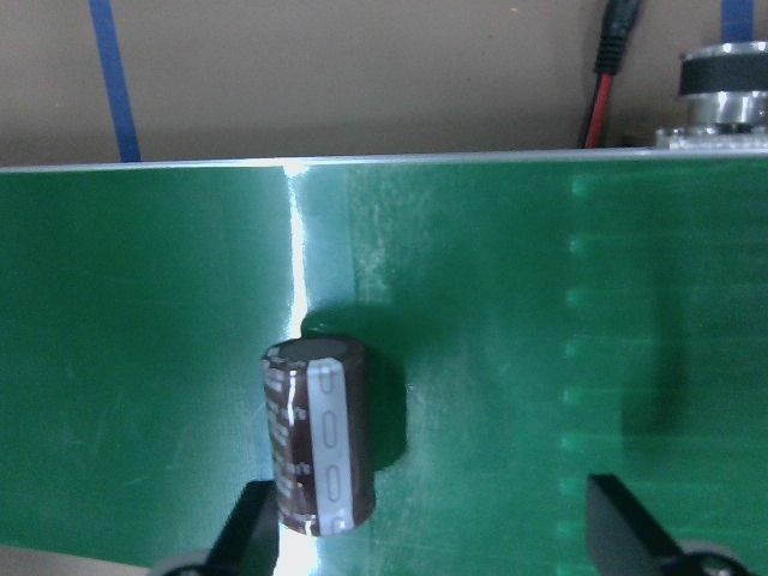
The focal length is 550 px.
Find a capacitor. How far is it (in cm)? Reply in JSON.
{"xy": [316, 390], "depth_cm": 15.2}
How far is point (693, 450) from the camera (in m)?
0.158
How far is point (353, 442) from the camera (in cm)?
16.1
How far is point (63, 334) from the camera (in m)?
0.196
